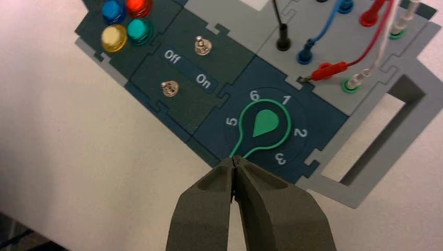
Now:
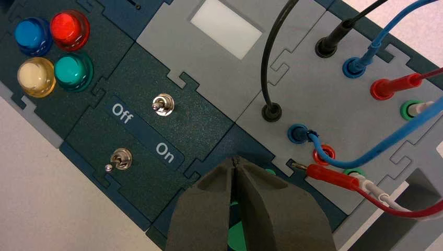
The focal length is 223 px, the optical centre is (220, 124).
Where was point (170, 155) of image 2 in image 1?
[207, 82]
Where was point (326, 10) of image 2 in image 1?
out of view
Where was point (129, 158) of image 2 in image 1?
[175, 87]
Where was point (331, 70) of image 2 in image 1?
[328, 10]
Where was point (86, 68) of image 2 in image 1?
[148, 28]
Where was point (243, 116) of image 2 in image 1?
[262, 49]
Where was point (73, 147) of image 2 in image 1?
[135, 84]
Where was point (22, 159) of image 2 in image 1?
[85, 123]
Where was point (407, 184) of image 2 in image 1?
[402, 103]
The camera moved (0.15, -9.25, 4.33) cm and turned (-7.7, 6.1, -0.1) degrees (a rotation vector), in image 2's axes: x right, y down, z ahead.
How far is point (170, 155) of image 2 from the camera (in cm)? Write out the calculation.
Match in image 1: (207, 82)
Lens distortion: small
Without the rotation = (207, 82) rotated by (7.7, -6.1, 0.1) degrees = (182, 49)
Disparity in y = 49 - 155 = -106 px
Pixels from centre = 49 - 124 = -75 px
Depth = (focal length * move down - pixels from centre * move ahead) / disparity = (223 * (-9.25) - (-75) * 4.33) / (-106) = (-2062.75 - (-324.75)) / (-106) = -1738 / (-106) = 16.4 cm
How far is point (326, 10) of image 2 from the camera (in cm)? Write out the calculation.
Match in image 1: out of view, so can't triangulate
Depth ~ 14.9 cm
